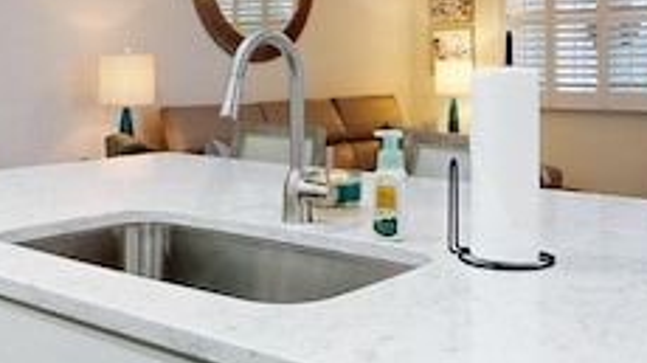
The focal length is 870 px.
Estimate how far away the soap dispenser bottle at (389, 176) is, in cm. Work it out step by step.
Opposite edges: (392, 128), (385, 237)
Actual size ~ 19.0 cm
Size in pixels = sqrt((392 - 385)**2 + (237 - 128)**2) = 109 px
Depth = focal length * actual size / size in pixels = 870 * 19.0 / 109 = 151.7 cm
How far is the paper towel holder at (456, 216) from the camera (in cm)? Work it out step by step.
Opposite edges: (448, 163), (555, 267)
Actual size ~ 23.0 cm
Size in pixels = sqrt((555 - 448)**2 + (267 - 163)**2) = 149 px
Depth = focal length * actual size / size in pixels = 870 * 23.0 / 149 = 134.3 cm
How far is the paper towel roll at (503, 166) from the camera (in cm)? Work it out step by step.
Opposite edges: (506, 65), (506, 265)
Actual size ~ 28.9 cm
Size in pixels = 265 - 65 = 200 px
Depth = focal length * actual size / size in pixels = 870 * 28.9 / 200 = 125.7 cm
